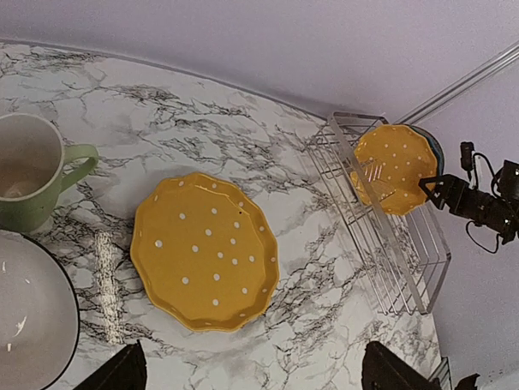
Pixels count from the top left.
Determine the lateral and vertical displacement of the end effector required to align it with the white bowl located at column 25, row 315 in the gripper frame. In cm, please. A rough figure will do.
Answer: 21 centimeters left; 8 centimeters down.
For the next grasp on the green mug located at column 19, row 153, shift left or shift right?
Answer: Left.
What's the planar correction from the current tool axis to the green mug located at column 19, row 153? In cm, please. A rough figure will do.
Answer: 21 centimeters left; 5 centimeters up.
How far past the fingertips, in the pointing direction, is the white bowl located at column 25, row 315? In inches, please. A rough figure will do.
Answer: 3 inches.
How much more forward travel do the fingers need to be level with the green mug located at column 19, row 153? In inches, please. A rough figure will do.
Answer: 6 inches.
